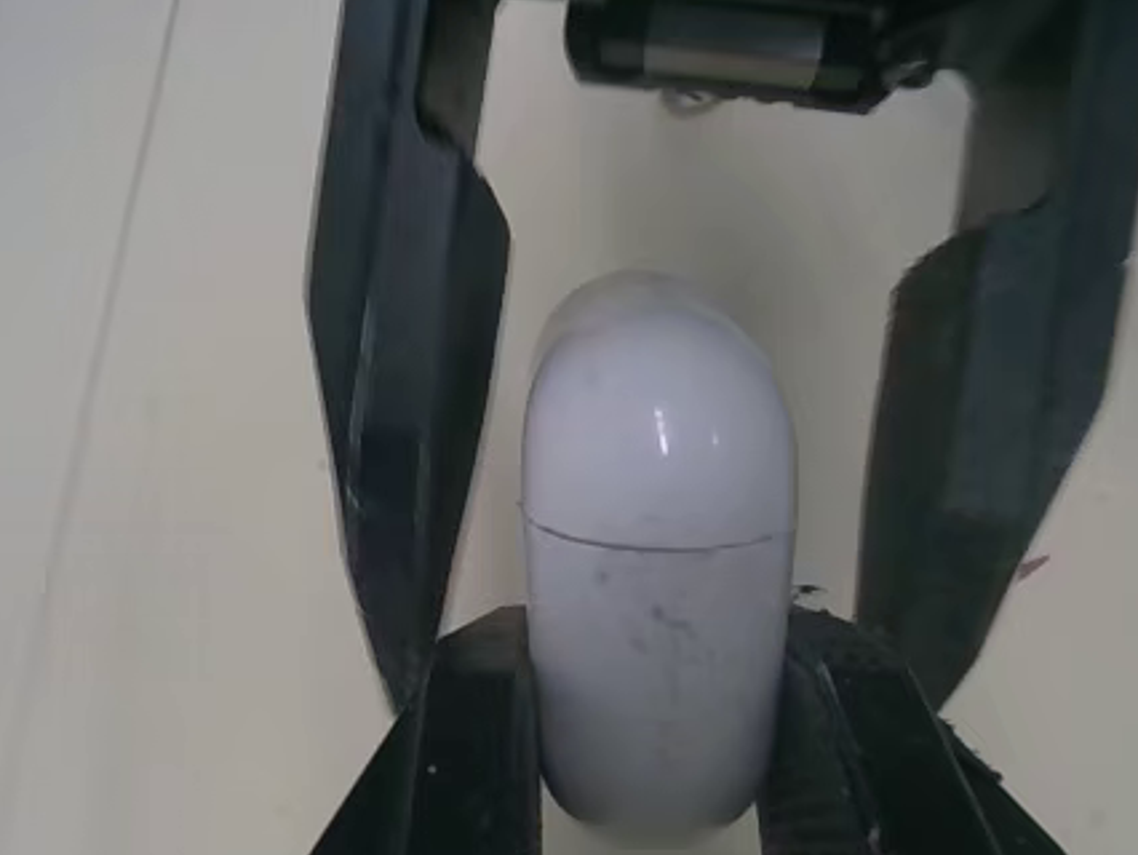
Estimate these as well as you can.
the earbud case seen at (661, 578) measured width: 2.0 centimetres
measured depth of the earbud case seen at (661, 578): 7.4 centimetres
